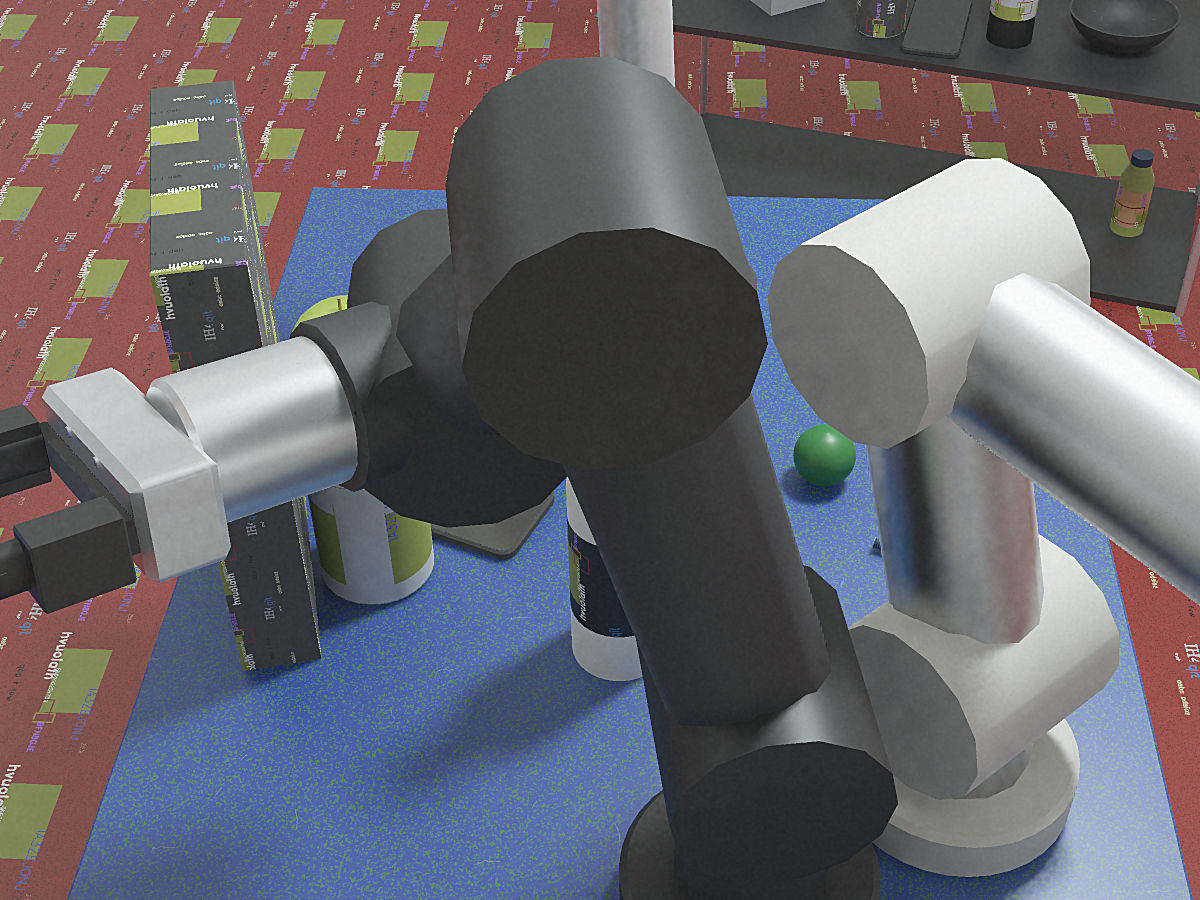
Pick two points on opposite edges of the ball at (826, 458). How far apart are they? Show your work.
True size ~ 4.2 cm
Edges: (798, 439), (848, 474)
Size in pixels = sqrt((848 - 798)**2 + (474 - 439)**2) = 61 px
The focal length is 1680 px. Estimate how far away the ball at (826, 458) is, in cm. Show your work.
Distance from the camera = focal length * true size / size in pixels = 1680 * 4.2 / 61 = 115.7 cm
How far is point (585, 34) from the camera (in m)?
2.927
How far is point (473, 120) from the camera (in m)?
0.632
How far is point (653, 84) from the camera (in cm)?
62.7
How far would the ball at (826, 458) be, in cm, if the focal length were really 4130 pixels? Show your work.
Distance from the camera = focal length * true size / size in pixels = 4130 * 4.2 / 61 = 284.4 cm
